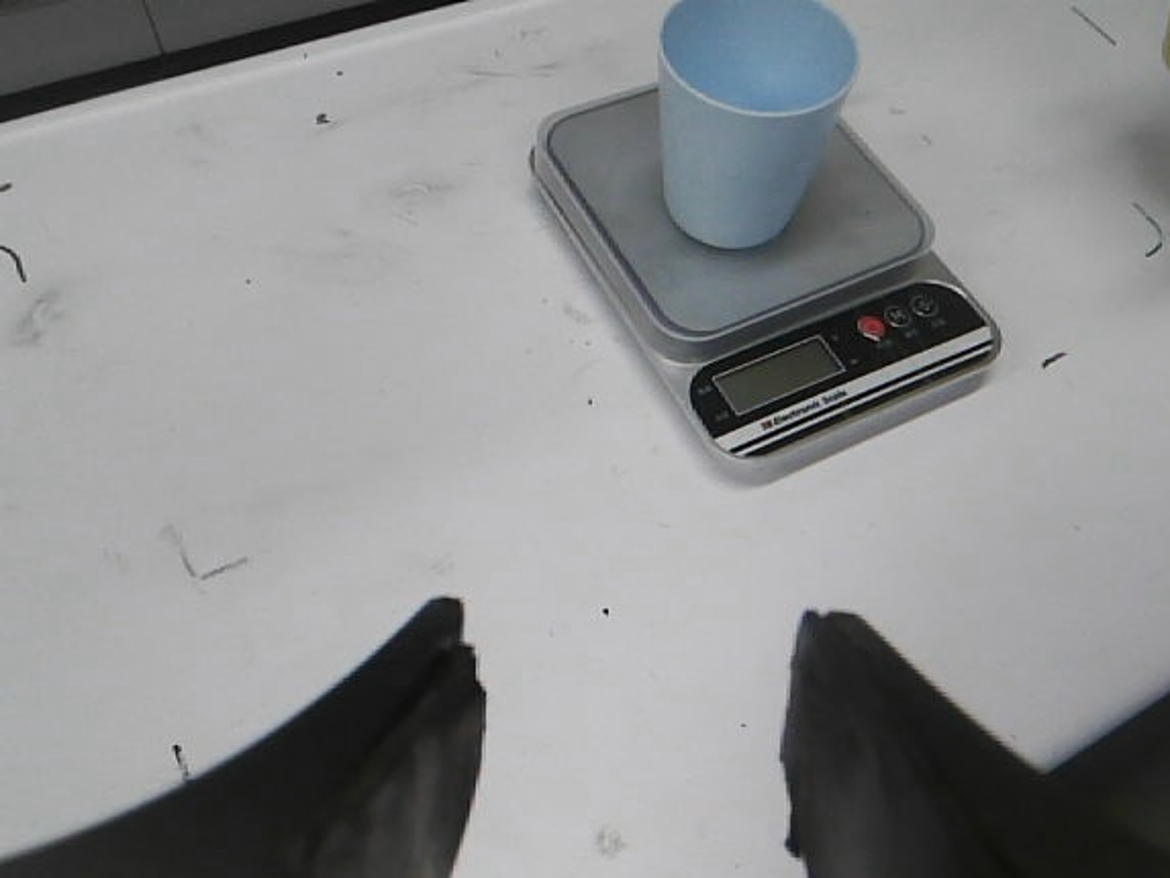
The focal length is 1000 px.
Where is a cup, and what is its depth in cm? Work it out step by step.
Pixel: (752, 123)
Edge pixels: (660, 125), (834, 125)
Apparent size = 834 - 660 = 174 px
Actual size ~ 6.6 cm
Distance = focal length * actual size / apparent size = 1000 * 6.6 / 174 = 37.9 cm
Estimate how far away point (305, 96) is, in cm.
51.6
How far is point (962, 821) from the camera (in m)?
0.076
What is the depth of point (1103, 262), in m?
0.497
